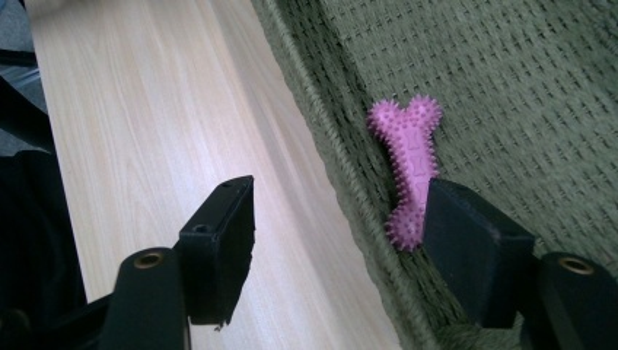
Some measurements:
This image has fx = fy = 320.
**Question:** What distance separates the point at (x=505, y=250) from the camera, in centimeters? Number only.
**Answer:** 6.8

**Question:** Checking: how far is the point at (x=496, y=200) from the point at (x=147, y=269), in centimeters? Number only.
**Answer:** 25.5

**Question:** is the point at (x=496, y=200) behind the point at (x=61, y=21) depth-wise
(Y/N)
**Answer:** N

